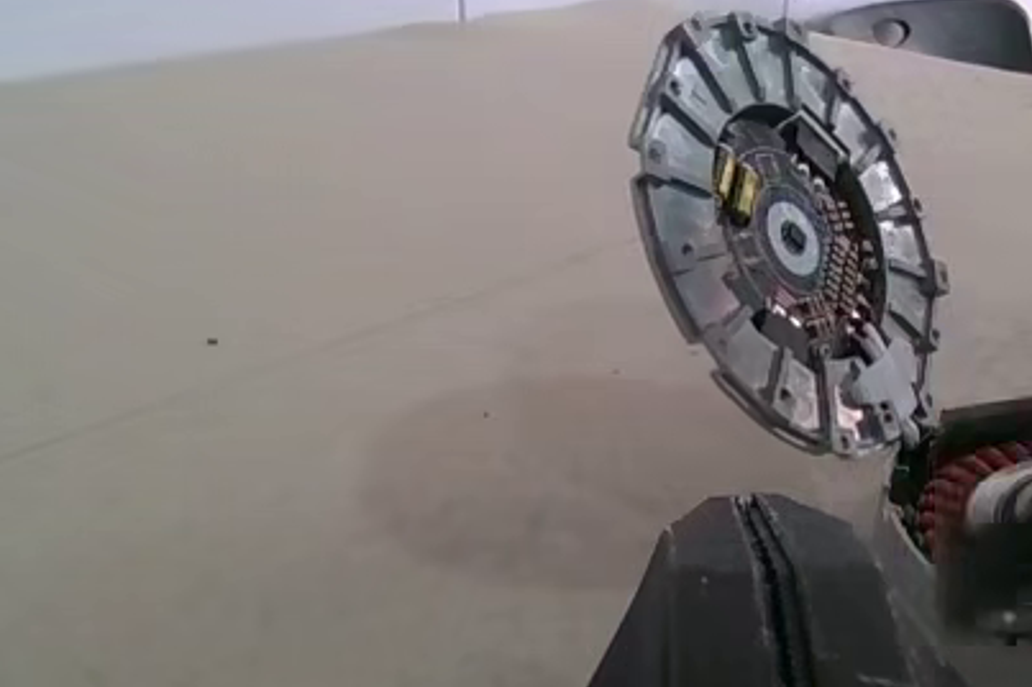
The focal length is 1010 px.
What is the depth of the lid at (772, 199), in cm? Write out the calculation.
Actual size ≈ 8.5 cm
Opposite edges: (704, 16), (867, 453)
Size in pixels = sqrt((867 - 704)^2 + (453 - 16)^2) = 466 px
Depth = focal length * actual size / size in pixels = 1010 * 8.5 / 466 = 18.4 cm
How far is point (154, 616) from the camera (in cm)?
19.2
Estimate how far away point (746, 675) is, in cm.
6.6
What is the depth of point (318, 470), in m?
0.236
